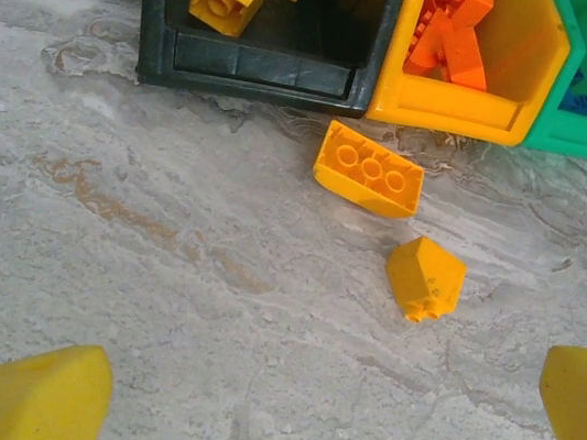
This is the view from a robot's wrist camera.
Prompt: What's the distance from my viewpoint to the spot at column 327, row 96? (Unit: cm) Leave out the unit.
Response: 22.9

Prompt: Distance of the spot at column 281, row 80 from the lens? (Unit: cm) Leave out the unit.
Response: 22.1

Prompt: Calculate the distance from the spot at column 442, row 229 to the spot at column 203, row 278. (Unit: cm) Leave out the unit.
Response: 15.3

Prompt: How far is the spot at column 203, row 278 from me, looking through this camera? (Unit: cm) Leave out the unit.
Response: 21.1

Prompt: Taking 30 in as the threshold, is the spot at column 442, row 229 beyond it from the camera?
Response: no

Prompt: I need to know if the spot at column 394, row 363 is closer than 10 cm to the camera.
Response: no

